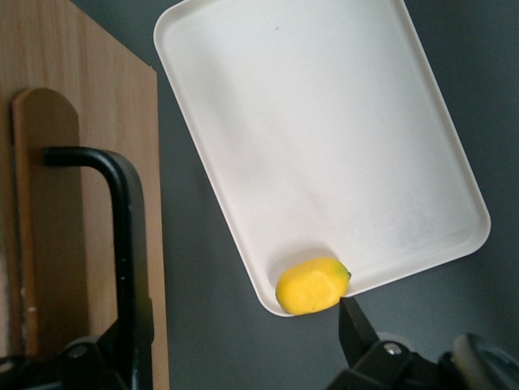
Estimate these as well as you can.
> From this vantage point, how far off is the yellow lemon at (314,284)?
Depth: 12.7 in.
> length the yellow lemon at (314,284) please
It's 3.1 in long.
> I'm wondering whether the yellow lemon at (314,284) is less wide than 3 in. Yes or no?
Yes
